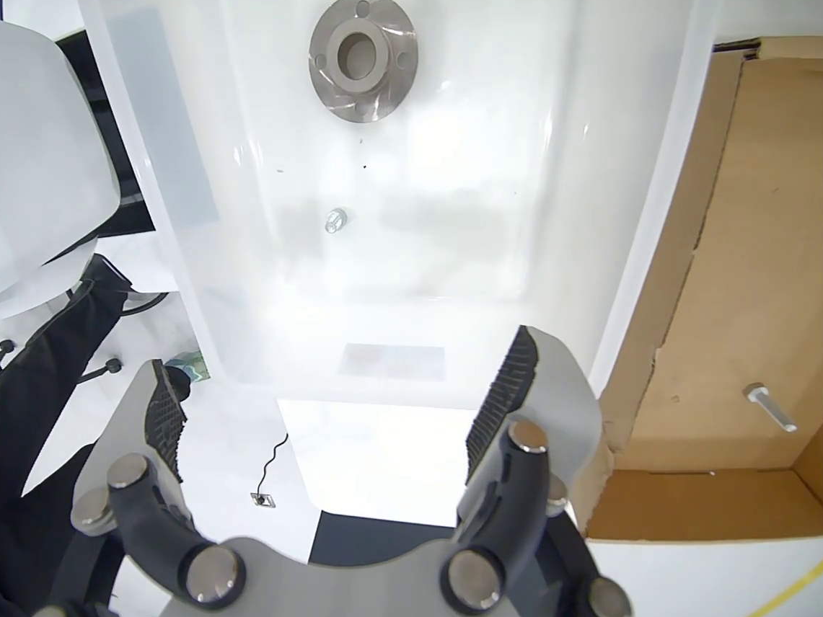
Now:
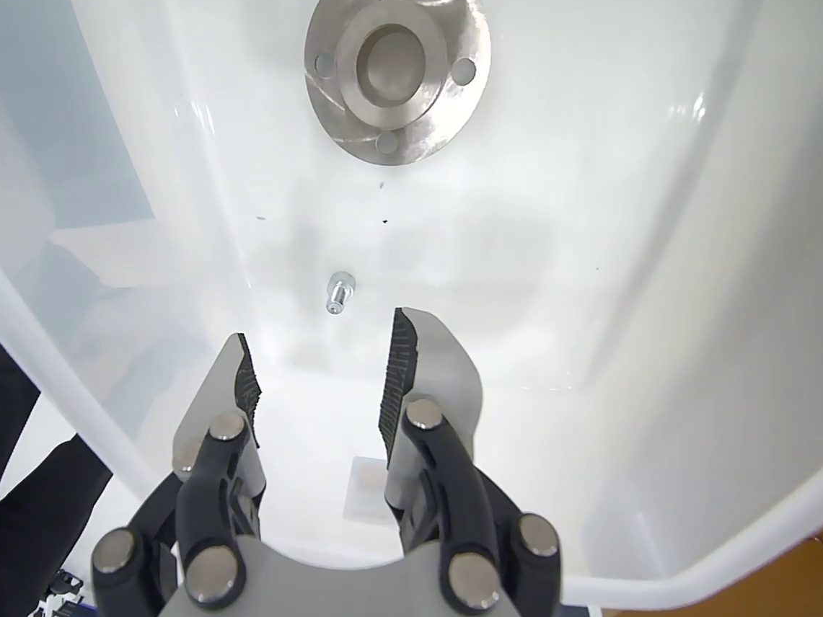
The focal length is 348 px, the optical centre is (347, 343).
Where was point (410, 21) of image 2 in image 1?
[366, 30]
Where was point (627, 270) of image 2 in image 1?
[537, 192]
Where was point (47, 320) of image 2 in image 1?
[164, 183]
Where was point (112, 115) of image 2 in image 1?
[185, 102]
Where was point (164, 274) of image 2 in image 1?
[211, 216]
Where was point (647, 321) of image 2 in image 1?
[562, 234]
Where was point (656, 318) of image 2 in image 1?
[568, 231]
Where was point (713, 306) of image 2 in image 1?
[608, 217]
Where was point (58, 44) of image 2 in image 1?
[155, 55]
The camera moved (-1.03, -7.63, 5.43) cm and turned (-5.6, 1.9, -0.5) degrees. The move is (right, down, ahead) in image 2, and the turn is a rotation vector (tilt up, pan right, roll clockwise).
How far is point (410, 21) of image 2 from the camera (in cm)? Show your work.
Match in image 1: (366, 30)
Lens distortion: too large to triangulate
Estimated depth ≈ 8.1 cm
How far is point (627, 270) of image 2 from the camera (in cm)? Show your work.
Match in image 1: (537, 192)
Lens distortion: too large to triangulate
Estimated depth ≈ 13.6 cm
